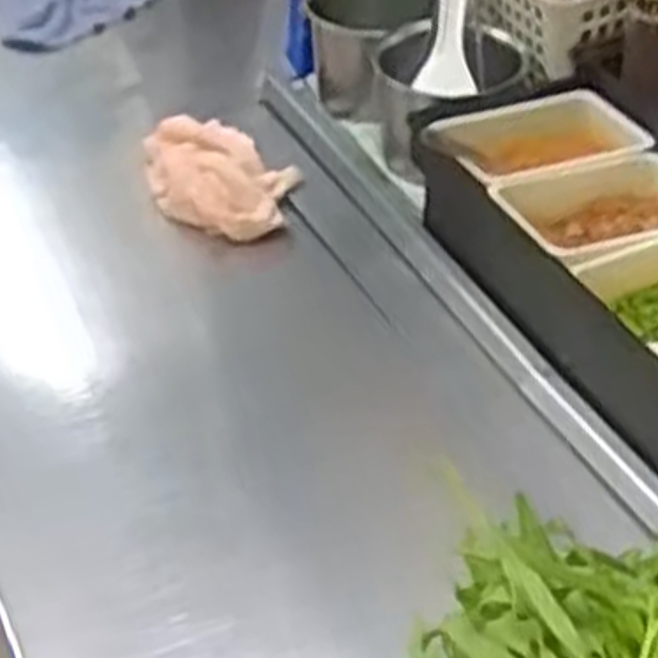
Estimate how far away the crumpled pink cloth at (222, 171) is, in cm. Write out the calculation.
Opposite edges: (143, 141), (286, 198)
Real size ≈ 12.4 cm
Apparent size = √((286 - 143)² + (198 - 141)²) = 154 px
Focal length ≈ 1210 px
Depth = focal length × real size / apparent size = 1210 × 12.4 / 154 = 97.4 cm
